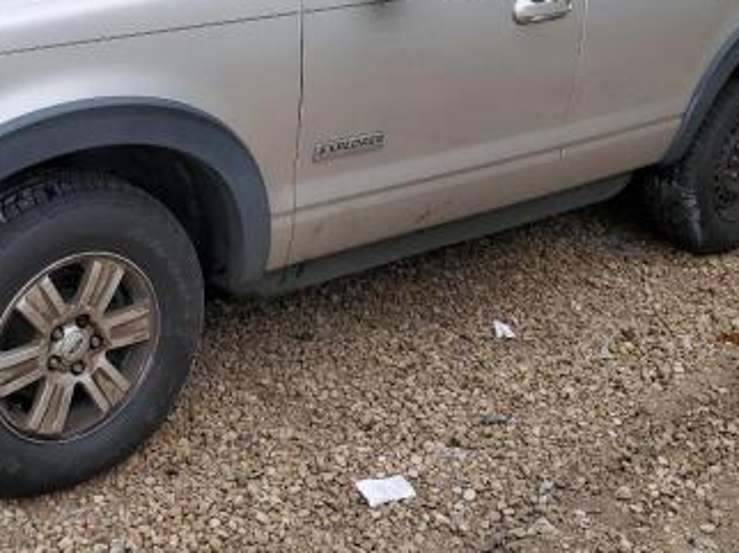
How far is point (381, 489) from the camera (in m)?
3.162
